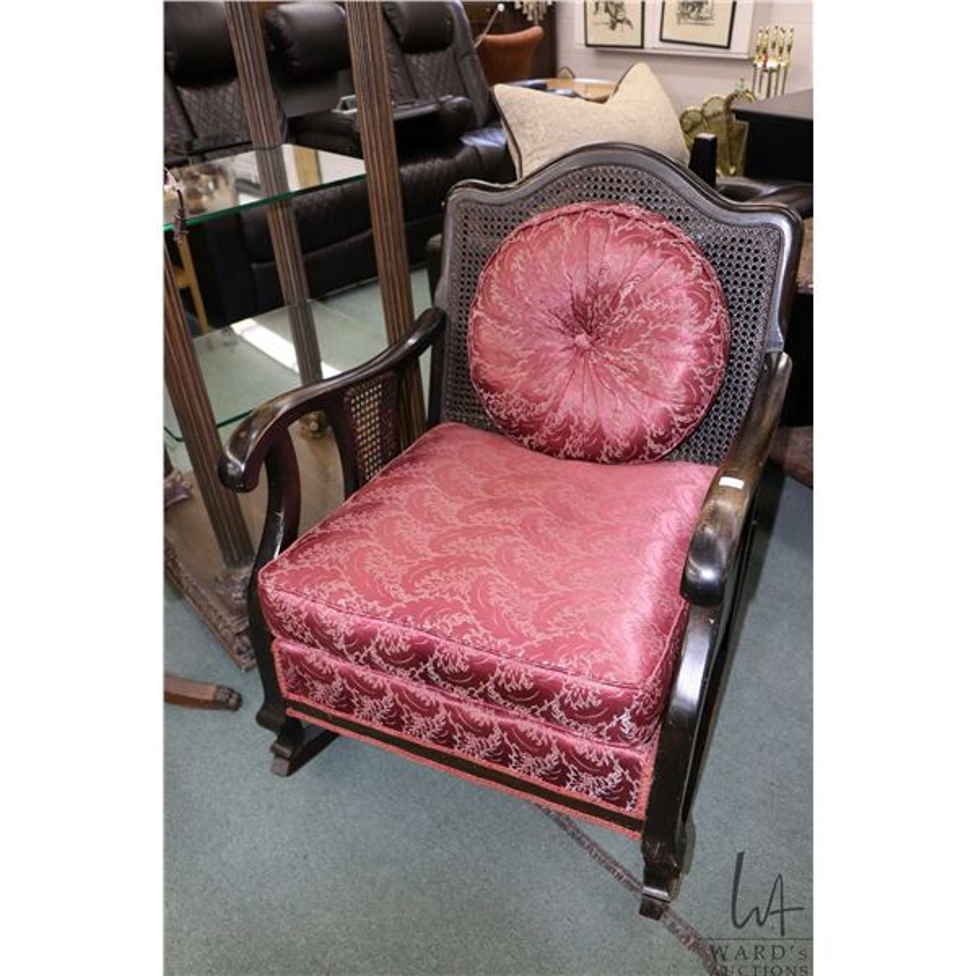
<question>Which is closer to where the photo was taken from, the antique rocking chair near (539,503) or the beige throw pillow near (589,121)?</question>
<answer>The antique rocking chair</answer>
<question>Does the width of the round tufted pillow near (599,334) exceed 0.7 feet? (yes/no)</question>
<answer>Yes</answer>
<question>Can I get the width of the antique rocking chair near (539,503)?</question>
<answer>2.4 feet</answer>
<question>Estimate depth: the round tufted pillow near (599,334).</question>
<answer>5.7 feet</answer>
